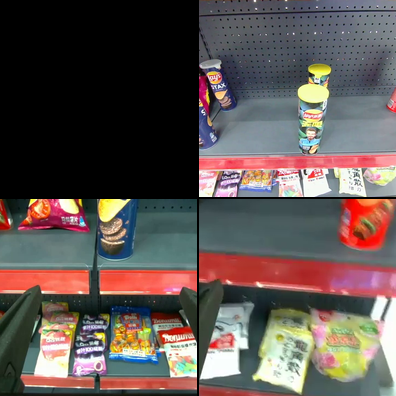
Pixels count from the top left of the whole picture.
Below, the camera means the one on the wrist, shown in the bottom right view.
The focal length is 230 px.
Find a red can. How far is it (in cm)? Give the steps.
Position in the image: (369, 208)
Edge pixels: (342, 205), (393, 211)
Size in the image = √((393 − 342)² + (211 − 205)²) = 51 px
Physical size ≈ 6.2 cm
Depth = focal length × physical size / size in the image = 230 × 6.2 / 51 = 28.0 cm
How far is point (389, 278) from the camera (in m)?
0.29
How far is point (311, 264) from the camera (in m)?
0.29
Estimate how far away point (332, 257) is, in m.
0.30
